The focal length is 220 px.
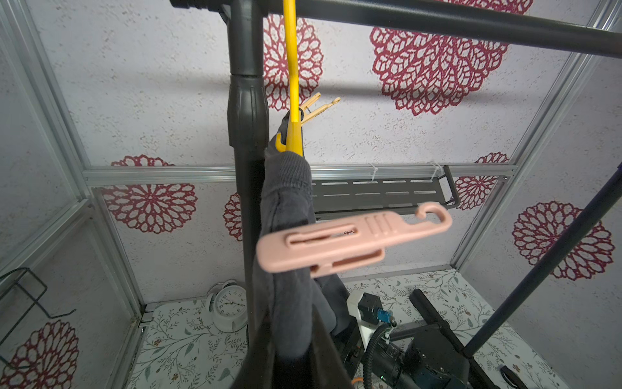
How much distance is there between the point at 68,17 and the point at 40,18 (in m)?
0.040

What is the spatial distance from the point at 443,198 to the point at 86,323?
92.2 centimetres

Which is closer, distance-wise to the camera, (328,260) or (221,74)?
(328,260)

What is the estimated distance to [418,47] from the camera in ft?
1.516

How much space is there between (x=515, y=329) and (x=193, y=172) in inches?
43.77

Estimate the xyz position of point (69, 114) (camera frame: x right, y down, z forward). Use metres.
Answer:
(-0.422, -0.137, 0.404)

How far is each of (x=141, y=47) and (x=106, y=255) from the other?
0.454 metres

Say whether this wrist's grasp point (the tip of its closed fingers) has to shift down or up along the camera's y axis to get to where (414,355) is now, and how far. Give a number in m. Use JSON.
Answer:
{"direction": "down", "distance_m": 0.164}

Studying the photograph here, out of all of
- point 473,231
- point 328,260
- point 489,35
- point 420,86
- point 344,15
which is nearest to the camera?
point 328,260

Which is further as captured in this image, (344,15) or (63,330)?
(63,330)

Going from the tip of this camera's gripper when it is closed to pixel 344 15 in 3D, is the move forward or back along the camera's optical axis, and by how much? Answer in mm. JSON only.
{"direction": "forward", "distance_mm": 53}

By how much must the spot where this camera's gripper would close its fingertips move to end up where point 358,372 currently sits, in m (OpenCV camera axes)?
(0.109, 0.244, 0.285)

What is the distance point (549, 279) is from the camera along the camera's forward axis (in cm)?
65.5

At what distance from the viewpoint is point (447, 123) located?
572mm

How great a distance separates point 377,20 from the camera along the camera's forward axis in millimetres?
155

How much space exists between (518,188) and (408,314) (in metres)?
0.529

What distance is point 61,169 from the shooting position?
41.6 centimetres

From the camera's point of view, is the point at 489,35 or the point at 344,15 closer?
the point at 344,15

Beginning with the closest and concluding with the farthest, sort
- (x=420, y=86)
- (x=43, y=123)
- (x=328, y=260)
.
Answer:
(x=328, y=260), (x=43, y=123), (x=420, y=86)

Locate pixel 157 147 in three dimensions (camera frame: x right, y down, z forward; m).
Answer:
(-0.294, -0.091, 0.466)

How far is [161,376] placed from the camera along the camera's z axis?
1.702 ft

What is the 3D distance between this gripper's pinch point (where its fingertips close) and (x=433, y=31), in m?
0.210

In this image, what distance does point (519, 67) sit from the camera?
0.534 m

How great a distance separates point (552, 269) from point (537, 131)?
42.4 centimetres

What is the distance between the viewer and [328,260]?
0.074 meters

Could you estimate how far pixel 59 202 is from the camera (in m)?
0.415

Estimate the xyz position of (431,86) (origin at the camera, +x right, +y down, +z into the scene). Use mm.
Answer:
(321, -234, 512)
